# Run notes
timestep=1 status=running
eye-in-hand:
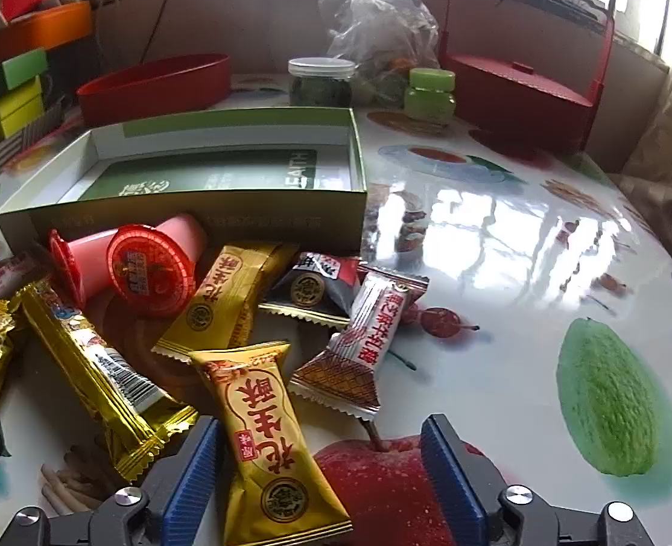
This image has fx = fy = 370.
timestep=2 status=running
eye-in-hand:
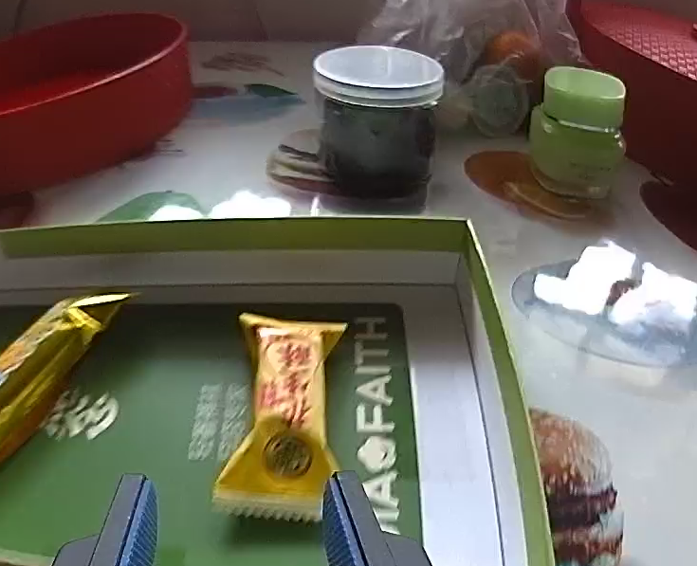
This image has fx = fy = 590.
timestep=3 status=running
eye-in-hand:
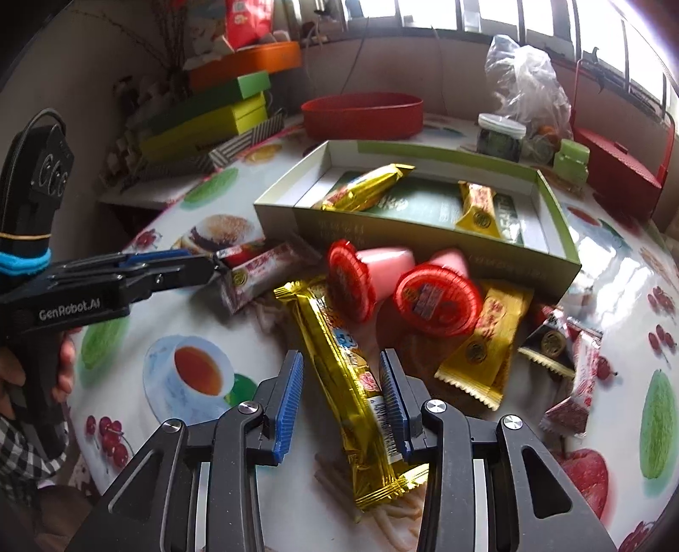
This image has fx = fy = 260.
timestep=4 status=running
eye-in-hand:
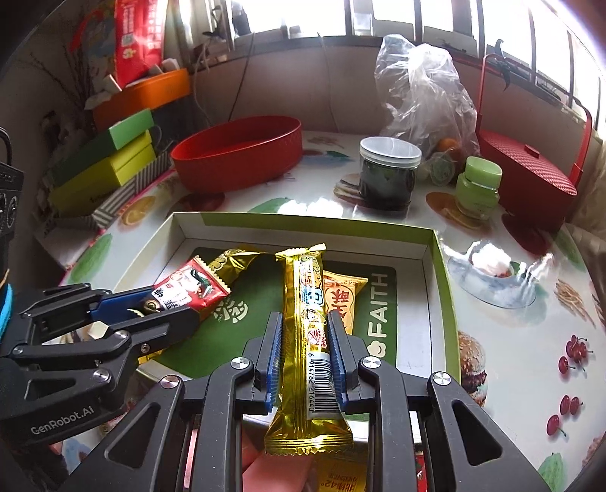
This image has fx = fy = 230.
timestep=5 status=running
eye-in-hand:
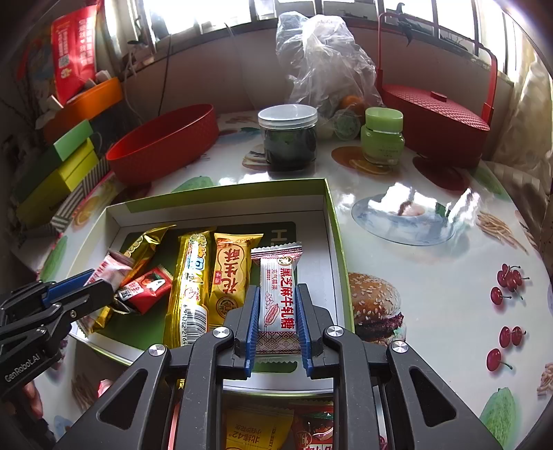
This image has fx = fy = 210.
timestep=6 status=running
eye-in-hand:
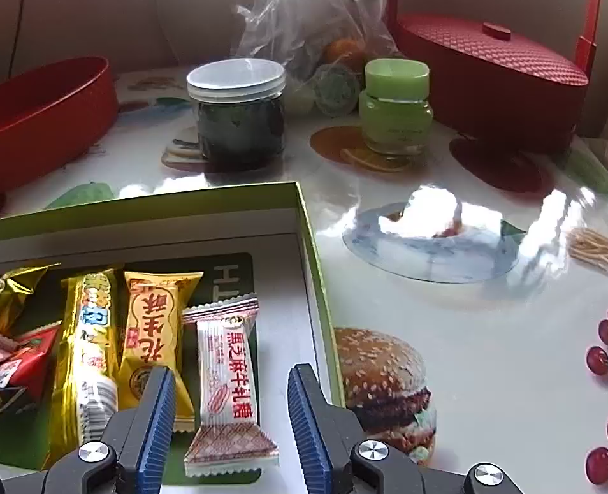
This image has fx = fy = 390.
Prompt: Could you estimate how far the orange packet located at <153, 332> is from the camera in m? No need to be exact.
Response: It's roughly 0.15 m from the lens.

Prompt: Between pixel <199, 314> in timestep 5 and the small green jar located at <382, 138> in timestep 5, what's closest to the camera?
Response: pixel <199, 314> in timestep 5

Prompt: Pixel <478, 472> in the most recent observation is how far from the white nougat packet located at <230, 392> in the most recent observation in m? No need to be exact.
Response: About 0.09 m apart.

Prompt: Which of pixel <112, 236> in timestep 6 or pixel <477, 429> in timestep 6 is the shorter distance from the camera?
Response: Closer: pixel <477, 429> in timestep 6

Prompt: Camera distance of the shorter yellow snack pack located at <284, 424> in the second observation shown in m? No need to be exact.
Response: It's about 0.18 m away.

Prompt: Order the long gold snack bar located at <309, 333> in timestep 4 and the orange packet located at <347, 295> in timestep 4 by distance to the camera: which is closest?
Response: That would be the long gold snack bar.

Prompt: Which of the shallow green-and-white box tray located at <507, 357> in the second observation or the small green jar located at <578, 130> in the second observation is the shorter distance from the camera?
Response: Going with the shallow green-and-white box tray.

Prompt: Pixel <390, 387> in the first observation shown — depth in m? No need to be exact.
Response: I'd say 0.14 m.

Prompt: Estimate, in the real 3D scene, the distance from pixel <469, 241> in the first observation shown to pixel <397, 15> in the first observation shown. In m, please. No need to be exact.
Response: It's about 0.35 m.

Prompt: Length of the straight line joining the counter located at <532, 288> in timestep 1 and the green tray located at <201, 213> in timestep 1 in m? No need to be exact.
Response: Roughly 0.18 m.

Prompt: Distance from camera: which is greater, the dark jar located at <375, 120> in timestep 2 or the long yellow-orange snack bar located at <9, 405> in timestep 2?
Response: It would be the dark jar.

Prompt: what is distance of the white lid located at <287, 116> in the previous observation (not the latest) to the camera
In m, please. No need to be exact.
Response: 0.21 m, roughly.

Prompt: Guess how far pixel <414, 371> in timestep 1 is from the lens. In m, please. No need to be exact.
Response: It's roughly 0.15 m from the lens.

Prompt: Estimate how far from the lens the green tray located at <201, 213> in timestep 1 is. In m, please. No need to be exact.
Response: It's about 0.18 m away.

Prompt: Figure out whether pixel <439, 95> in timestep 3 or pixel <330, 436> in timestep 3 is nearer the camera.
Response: That's pixel <330, 436> in timestep 3.

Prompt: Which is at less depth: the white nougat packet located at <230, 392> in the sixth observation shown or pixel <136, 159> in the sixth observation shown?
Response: Going with the white nougat packet located at <230, 392> in the sixth observation shown.

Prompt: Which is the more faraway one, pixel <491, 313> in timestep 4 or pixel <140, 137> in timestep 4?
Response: That would be pixel <140, 137> in timestep 4.

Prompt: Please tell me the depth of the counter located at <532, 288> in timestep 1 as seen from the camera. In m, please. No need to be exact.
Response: That's 0.19 m.

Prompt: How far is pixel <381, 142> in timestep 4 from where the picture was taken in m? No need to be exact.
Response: Depth: 0.23 m.

